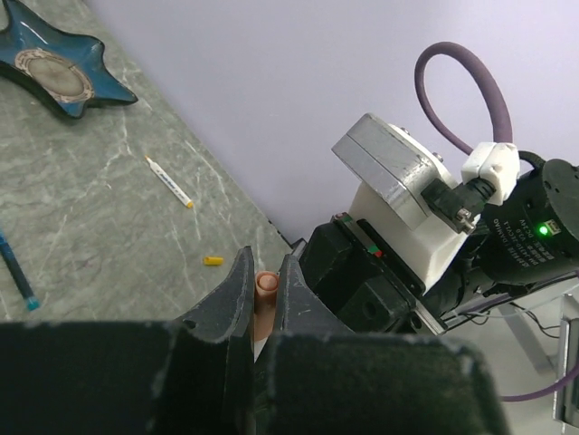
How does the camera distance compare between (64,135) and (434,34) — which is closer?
(64,135)

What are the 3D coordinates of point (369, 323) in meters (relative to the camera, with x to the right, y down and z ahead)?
(0.037, 0.048, 0.162)

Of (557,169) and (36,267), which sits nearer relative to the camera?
(557,169)

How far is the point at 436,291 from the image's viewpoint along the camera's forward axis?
0.665ft

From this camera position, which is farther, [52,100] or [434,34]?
[434,34]

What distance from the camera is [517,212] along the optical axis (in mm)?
182

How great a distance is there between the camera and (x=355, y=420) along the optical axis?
29 millimetres

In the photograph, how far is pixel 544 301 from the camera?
624mm

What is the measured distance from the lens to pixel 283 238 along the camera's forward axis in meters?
0.766

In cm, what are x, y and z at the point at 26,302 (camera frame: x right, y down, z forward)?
(-26.6, 8.4, 35.6)

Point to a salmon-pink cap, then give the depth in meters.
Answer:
[266,287], 0.107 meters

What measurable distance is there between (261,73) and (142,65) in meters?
0.276

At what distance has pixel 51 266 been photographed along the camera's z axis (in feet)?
1.291

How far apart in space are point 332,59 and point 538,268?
54.9 cm

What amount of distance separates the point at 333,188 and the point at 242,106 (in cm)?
25.1

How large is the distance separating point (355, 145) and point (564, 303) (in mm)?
552

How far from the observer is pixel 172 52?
73.0cm

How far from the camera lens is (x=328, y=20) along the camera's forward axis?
0.609 meters
